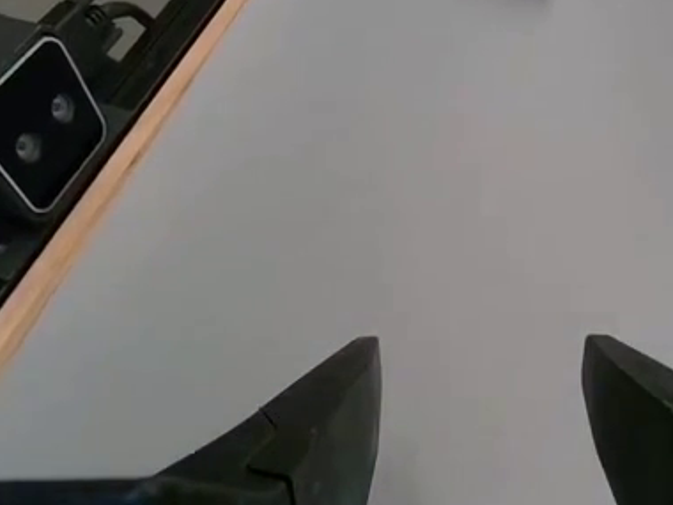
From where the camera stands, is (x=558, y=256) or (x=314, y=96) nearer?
(x=558, y=256)

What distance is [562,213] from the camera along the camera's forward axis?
0.716ft

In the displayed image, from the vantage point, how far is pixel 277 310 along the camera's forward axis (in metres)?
0.196

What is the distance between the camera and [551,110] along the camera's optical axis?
0.820 feet

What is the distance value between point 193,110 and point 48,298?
0.092 m

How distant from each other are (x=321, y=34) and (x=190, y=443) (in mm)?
189

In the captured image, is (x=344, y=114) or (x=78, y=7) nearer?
(x=78, y=7)

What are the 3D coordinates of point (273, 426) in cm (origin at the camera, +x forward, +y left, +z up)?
(7.2, 0.7, -2.1)

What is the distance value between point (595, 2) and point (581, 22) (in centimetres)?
2.2

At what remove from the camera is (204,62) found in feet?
0.857

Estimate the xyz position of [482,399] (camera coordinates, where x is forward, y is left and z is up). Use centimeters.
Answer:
(17.8, -4.6, -4.7)

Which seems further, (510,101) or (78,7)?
(510,101)

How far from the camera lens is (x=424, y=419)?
17.5 centimetres

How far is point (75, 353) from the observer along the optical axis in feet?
0.618

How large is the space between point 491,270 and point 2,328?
15.7cm

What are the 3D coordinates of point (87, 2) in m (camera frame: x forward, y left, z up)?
(0.218, 0.085, 0.087)

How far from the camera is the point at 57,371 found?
186 mm

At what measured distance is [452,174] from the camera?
0.229 meters

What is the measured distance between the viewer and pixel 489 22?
28.4cm

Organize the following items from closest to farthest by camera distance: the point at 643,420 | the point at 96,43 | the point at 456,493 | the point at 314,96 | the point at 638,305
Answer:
the point at 643,420
the point at 456,493
the point at 638,305
the point at 96,43
the point at 314,96

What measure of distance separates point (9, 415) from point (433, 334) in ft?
0.411

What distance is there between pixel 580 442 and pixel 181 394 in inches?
4.82

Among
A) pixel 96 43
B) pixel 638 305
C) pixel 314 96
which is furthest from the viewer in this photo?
pixel 314 96
